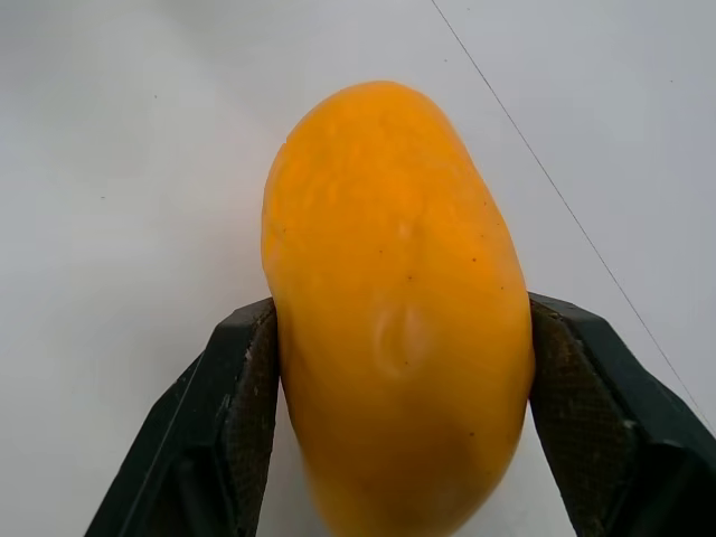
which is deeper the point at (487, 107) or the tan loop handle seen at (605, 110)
I don't see any tan loop handle in this image.
